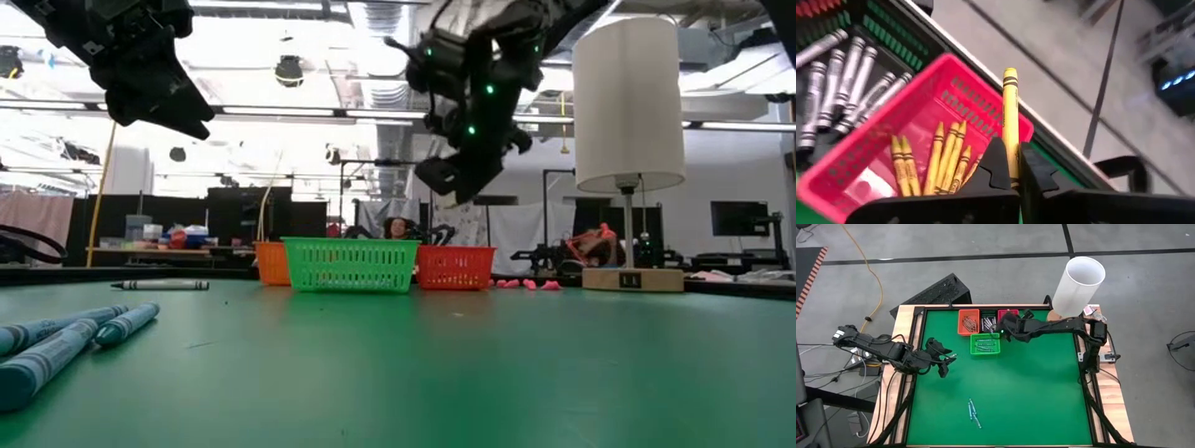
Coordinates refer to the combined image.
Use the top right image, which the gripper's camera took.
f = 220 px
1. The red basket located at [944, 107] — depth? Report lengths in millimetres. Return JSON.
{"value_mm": 247}
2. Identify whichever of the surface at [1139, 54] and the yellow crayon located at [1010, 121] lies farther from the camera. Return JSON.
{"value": "surface at [1139, 54]"}
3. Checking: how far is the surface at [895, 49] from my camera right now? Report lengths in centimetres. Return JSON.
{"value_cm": 24.0}
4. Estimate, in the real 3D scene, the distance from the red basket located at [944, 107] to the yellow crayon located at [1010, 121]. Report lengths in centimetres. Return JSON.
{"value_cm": 15.0}
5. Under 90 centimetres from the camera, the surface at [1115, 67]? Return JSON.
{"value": false}
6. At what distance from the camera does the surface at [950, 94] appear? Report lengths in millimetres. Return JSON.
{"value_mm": 239}
